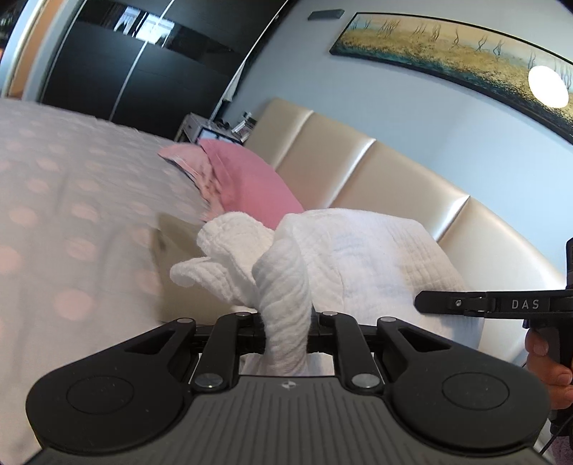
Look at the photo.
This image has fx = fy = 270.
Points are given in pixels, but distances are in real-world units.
Euclidean the point at 308,44–the point at 119,255: 190.8 centimetres
the point at 385,201 distance from lens: 93.5 centimetres
the point at 387,307 ↔ the point at 130,226 distance: 61.5 centimetres
proximity winner the point at 97,295 vs the point at 387,307: the point at 387,307
